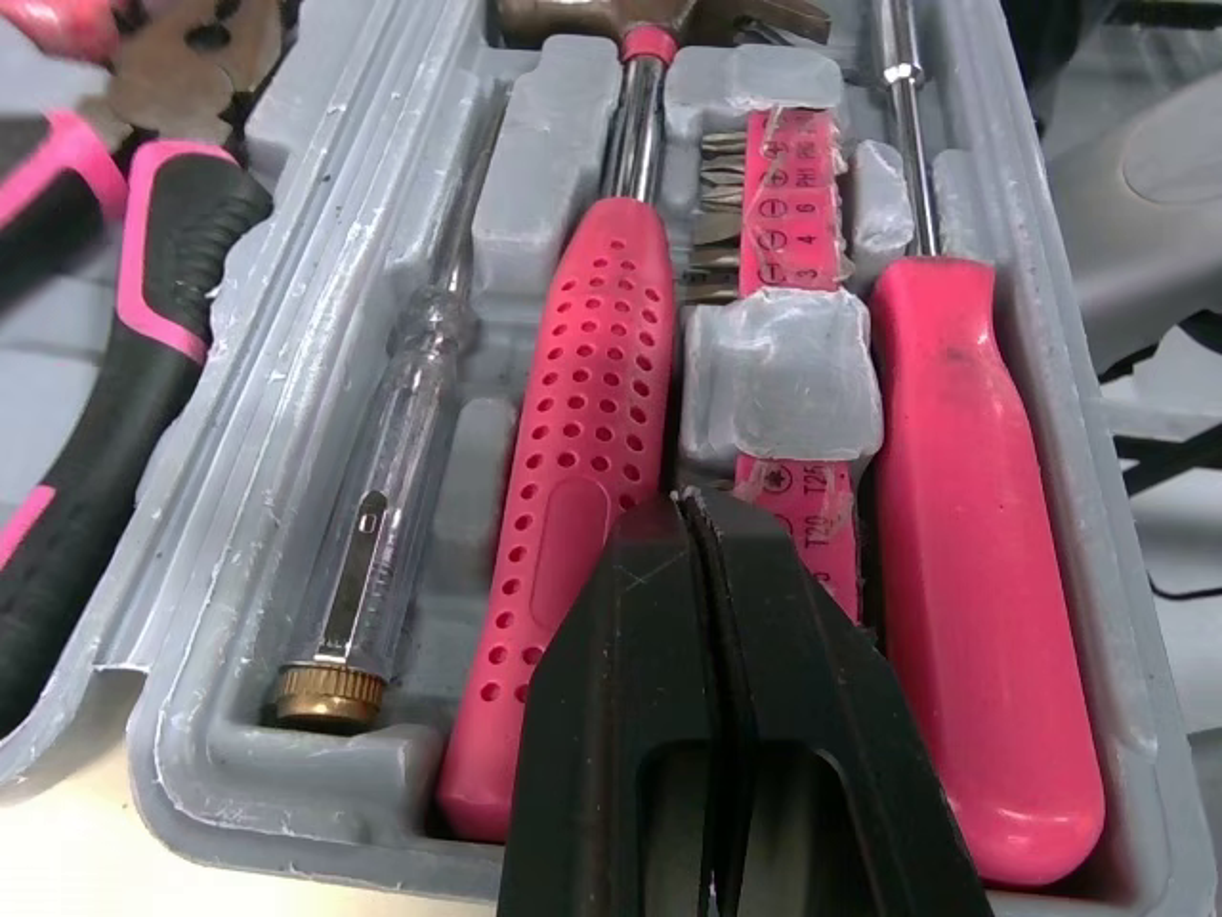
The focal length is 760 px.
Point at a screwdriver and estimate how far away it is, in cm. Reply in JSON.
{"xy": [978, 619], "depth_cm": 9.1}
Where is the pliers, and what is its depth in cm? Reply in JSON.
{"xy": [188, 75], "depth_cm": 14.2}
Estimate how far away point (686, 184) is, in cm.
13.7
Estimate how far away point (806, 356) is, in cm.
11.1
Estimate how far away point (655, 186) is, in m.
0.137
